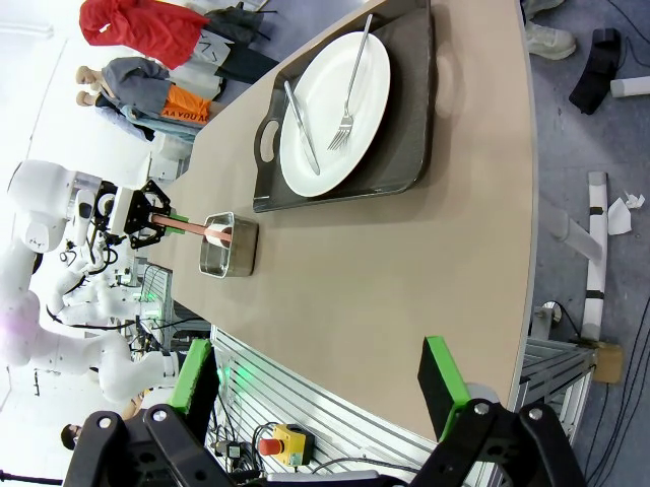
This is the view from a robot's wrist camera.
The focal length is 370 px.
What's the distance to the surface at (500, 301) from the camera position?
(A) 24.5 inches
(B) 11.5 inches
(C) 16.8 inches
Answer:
B
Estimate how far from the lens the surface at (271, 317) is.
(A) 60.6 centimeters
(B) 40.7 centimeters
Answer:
A
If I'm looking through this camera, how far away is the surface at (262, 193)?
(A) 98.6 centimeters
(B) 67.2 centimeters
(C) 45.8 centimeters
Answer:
B
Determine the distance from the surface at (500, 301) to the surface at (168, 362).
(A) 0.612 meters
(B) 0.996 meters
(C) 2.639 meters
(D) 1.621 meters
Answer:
B
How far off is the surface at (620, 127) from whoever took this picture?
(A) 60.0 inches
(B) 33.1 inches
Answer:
B
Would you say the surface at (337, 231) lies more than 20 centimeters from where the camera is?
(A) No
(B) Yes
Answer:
B
